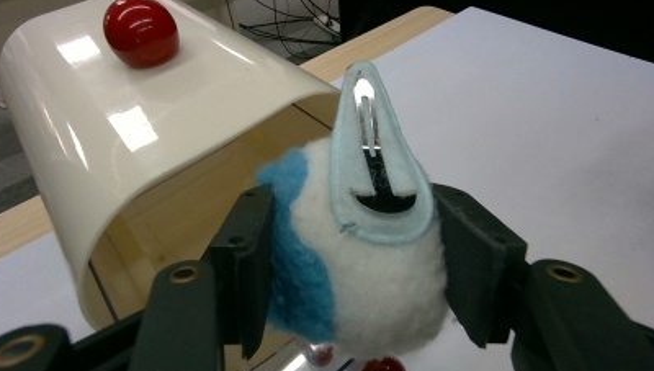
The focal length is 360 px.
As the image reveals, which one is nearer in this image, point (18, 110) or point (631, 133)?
point (18, 110)

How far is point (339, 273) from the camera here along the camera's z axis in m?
0.08

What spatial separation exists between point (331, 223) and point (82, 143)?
0.09 metres

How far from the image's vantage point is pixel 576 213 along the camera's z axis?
335 millimetres

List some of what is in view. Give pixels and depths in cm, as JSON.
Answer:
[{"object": "box", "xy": [138, 129], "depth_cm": 11.2}]

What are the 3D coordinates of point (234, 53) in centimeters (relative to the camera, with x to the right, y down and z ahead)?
(-3.6, -5.1, 13.7)

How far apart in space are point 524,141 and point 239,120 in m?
0.39

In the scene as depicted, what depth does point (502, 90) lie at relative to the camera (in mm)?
465

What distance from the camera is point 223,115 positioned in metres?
0.11

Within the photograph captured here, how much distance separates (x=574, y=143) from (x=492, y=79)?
5.54 inches

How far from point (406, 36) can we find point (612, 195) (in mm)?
411

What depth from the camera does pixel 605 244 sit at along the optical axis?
312mm

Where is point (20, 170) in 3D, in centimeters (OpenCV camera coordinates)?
(-134.0, -6.4, 151.9)

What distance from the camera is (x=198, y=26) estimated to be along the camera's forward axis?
0.16m

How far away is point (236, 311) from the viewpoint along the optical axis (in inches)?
2.70

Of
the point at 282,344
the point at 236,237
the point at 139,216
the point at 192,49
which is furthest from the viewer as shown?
the point at 139,216

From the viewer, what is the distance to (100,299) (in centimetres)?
11.7

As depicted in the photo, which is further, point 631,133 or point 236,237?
point 631,133
